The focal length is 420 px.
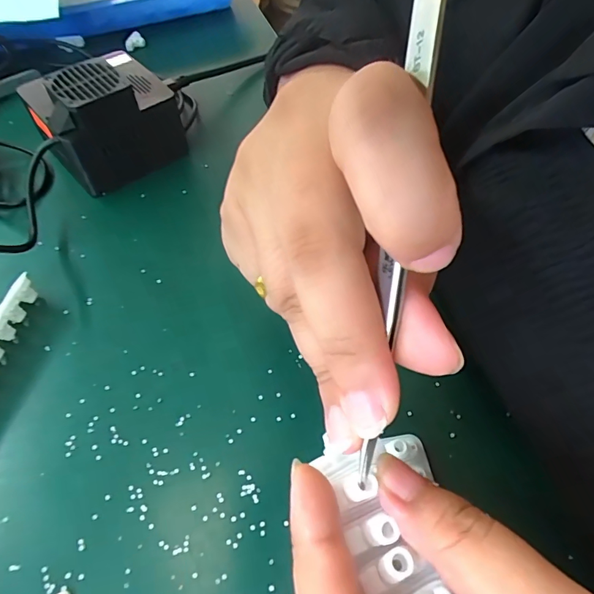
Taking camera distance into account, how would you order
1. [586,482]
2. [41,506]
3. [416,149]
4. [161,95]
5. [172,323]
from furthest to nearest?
[161,95]
[172,323]
[41,506]
[586,482]
[416,149]

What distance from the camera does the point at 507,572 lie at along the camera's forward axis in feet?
0.335

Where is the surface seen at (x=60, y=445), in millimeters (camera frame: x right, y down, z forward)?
(-108, 68, 194)

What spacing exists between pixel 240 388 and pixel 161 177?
0.161 m

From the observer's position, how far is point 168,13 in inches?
15.63

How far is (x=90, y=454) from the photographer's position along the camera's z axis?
0.192 meters

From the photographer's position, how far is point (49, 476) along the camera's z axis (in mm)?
187

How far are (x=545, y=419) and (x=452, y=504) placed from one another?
0.232 ft

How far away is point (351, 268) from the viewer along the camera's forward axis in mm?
102

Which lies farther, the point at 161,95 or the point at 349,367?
the point at 161,95

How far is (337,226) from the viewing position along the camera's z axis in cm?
10.1

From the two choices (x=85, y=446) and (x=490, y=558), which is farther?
(x=85, y=446)

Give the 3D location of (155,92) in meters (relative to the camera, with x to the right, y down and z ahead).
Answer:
(-0.091, -0.131, 0.272)

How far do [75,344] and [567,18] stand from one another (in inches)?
11.34

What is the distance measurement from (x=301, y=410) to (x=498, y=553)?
0.365ft

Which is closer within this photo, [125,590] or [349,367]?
[349,367]

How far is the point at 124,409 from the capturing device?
0.669 feet

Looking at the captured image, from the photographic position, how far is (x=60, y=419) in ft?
0.657

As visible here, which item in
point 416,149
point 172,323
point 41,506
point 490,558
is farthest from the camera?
point 172,323

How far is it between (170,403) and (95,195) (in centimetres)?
15.6

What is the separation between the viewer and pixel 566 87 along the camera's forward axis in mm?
189

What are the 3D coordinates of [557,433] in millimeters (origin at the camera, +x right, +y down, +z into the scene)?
(98, 51, 160)

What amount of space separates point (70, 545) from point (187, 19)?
0.446 metres
